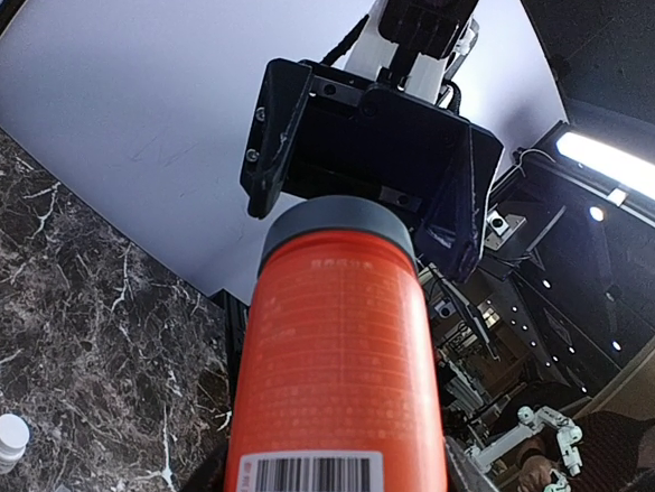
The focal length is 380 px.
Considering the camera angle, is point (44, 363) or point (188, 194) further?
point (188, 194)

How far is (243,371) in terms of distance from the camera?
86 mm

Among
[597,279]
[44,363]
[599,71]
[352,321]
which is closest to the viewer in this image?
[352,321]

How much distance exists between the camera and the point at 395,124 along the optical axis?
0.587 ft

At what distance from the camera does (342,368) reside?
7.3cm

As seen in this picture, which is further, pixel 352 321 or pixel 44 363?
pixel 44 363

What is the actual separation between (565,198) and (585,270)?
168.95 inches

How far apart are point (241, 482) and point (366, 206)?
0.263 ft

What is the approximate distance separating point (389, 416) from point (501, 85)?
0.882 meters

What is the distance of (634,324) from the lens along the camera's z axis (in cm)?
338.7

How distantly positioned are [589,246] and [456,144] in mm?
4686

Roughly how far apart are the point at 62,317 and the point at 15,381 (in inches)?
4.90

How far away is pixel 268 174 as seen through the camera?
0.120 meters

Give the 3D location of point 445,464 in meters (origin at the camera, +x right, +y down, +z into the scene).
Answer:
(0.025, 0.046, 0.070)

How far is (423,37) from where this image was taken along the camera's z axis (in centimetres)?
14.5

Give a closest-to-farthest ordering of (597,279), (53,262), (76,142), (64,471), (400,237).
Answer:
(400,237)
(64,471)
(53,262)
(76,142)
(597,279)

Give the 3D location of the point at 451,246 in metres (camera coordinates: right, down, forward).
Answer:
(0.048, 0.000, 0.143)

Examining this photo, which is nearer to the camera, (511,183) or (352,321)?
(352,321)

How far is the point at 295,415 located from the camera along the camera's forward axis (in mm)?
67

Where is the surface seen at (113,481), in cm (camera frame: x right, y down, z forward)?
(-20.9, 22.8, 28.5)

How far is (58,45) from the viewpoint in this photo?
1.677 feet

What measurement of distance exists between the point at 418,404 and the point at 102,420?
396 mm

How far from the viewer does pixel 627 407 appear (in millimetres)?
1808
